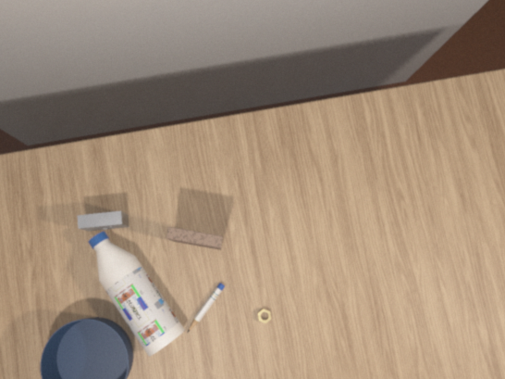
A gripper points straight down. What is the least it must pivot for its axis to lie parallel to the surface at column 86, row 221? About 90 degrees
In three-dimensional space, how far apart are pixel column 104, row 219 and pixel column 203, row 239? About 0.17 m
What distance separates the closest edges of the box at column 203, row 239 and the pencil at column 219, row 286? About 0.05 m
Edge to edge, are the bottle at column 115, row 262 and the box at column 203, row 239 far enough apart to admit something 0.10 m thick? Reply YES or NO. NO
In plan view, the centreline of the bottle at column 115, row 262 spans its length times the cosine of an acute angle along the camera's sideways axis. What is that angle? About 54 degrees
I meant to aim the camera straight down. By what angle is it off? About 9 degrees
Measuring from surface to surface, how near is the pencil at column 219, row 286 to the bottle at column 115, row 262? About 0.01 m
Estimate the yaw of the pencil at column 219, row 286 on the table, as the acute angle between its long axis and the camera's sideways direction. About 54 degrees
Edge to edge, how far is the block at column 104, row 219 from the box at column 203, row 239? About 0.08 m
